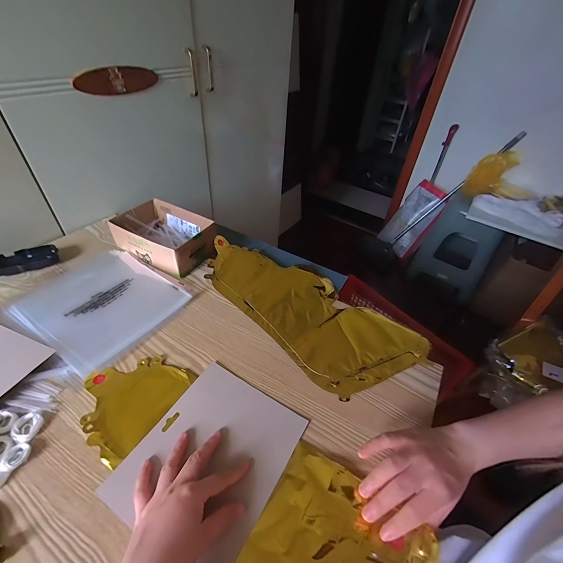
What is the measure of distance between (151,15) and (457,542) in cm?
113.8

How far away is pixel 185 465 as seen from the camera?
31.5cm

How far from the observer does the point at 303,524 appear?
1.009 ft

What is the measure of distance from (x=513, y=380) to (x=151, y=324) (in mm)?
867

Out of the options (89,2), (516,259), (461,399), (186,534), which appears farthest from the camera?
(516,259)

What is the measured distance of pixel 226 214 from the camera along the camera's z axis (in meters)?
1.450

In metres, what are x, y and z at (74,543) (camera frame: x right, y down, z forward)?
(-0.206, 0.261, 0.288)

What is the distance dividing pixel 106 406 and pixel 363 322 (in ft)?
1.368

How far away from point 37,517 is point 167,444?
133 mm

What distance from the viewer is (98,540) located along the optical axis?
291 millimetres

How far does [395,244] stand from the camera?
2028 mm

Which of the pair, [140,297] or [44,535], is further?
[140,297]

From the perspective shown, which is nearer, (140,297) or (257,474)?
(257,474)

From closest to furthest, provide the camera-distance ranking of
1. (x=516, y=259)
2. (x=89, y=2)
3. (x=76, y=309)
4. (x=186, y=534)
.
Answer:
1. (x=186, y=534)
2. (x=76, y=309)
3. (x=89, y=2)
4. (x=516, y=259)

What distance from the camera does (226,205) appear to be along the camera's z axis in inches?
55.96

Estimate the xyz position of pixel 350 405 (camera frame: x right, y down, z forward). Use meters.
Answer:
(0.097, 0.175, 0.409)

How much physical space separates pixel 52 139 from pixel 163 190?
0.281 metres

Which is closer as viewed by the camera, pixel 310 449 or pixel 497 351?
pixel 310 449

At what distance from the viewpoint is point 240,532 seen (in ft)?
0.974

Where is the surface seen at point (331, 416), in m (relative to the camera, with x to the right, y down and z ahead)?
(0.069, 0.186, 0.397)

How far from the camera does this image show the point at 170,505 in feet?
0.888

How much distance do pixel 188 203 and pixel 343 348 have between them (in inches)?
28.08

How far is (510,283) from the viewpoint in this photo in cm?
166.3
